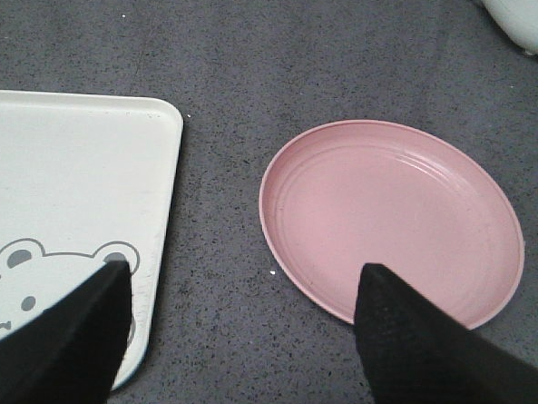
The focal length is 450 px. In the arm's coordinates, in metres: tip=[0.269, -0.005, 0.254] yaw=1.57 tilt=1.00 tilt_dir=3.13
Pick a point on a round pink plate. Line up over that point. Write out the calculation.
Round pink plate: at (357, 192)
Spot straight below the gripper: below the picture
Offset right in the picture ≈ 0.101 m
Offset up in the picture ≈ 0.170 m
Picture right, in the arm's axes = (cos(yaw), sin(yaw)) = (cos(1.57), sin(1.57)) = (0.001, 1.000)
Picture up, in the arm's axes = (-sin(yaw), cos(yaw)) = (-1.000, 0.001)
Move = offset right × picture right + offset up × picture up = 0.101 × (0.001, 1.000) + 0.170 × (-1.000, 0.001) = (-0.170, 0.101) m
New position = tip + move = (0.269, -0.005) + (-0.170, 0.101) = (0.099, 0.096) m
Distance to move = √((-0.170)² + 0.101²) = 0.198 m
Lined up already (within 0.02 m)? 0.198 ≥ 0.02, so no
